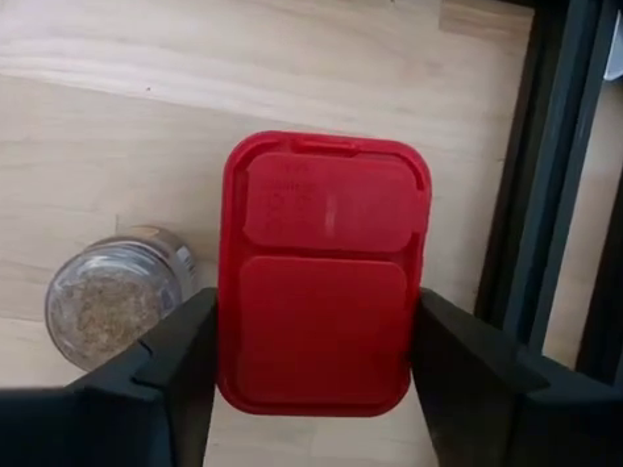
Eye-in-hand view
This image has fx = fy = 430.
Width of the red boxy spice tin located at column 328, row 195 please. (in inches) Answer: 1.8 in
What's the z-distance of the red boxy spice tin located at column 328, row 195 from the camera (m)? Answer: 0.092 m
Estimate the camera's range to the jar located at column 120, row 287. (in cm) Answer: 11.7 cm
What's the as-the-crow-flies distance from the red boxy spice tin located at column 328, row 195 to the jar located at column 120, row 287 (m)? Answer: 0.064 m
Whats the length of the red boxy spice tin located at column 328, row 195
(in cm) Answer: 6.3 cm
